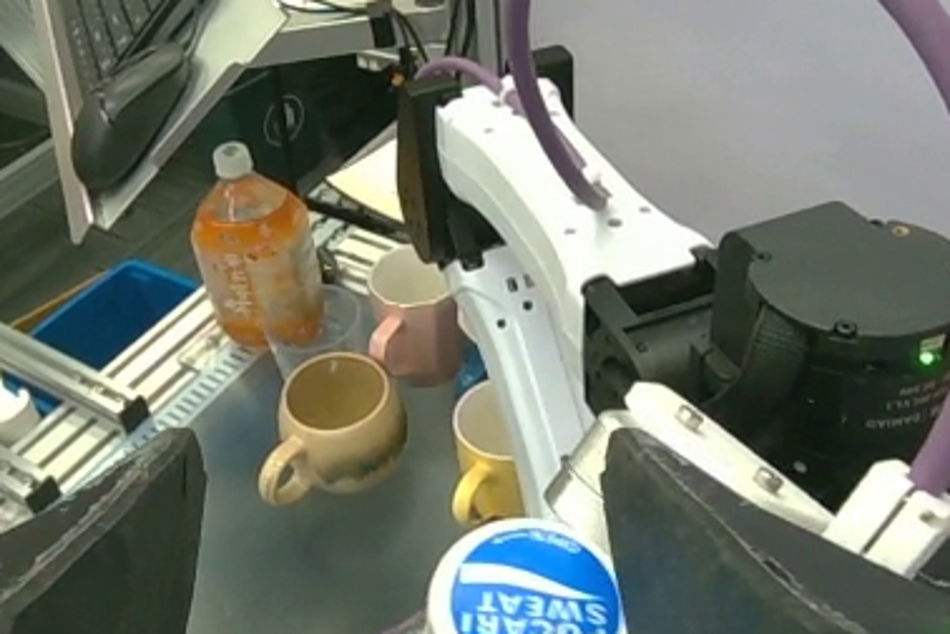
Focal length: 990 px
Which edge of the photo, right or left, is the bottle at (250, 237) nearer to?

Left

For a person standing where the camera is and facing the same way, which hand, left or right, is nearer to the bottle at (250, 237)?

Left

